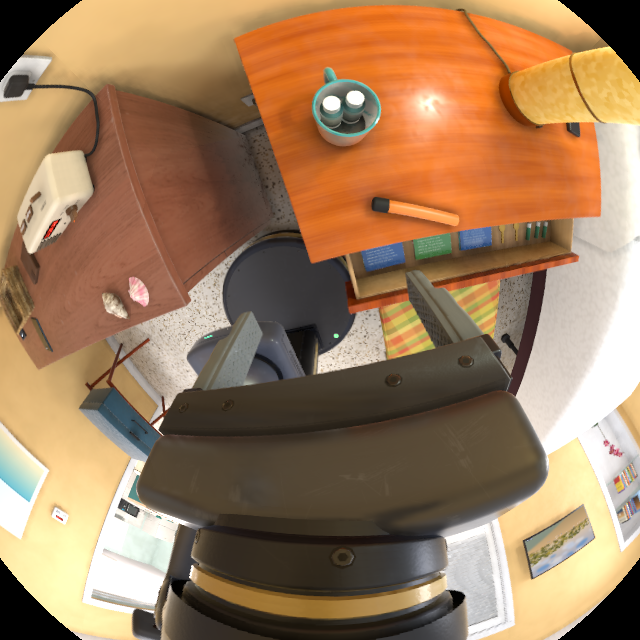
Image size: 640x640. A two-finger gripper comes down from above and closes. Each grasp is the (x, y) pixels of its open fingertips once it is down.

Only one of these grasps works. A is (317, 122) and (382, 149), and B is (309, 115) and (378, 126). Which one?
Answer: B

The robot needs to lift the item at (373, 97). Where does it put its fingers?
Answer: [[310, 108], [379, 122]]

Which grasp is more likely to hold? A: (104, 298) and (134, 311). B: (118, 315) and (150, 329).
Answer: A

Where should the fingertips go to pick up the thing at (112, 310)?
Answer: [[105, 285], [128, 320]]

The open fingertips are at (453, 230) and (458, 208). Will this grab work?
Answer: No

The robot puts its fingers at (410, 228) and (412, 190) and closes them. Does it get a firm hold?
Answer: Yes

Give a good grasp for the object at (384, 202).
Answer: [[413, 222], [417, 198]]

